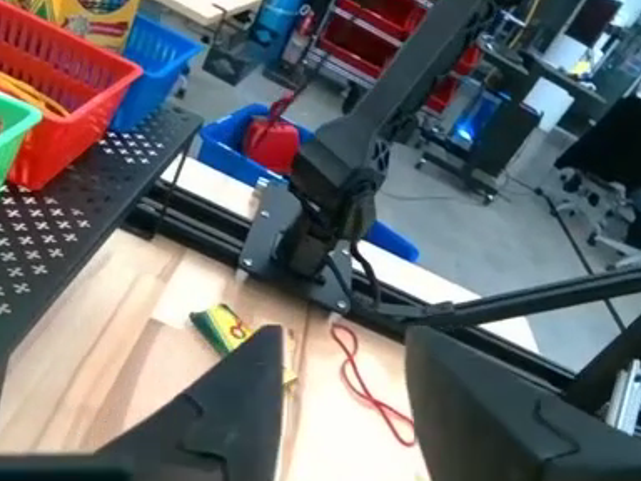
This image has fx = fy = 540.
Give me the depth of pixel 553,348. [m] 2.42 m
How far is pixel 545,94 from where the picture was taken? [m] 3.86 m
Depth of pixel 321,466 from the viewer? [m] 0.41 m
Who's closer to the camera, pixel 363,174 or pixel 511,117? pixel 363,174
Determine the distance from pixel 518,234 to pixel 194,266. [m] 3.36 m
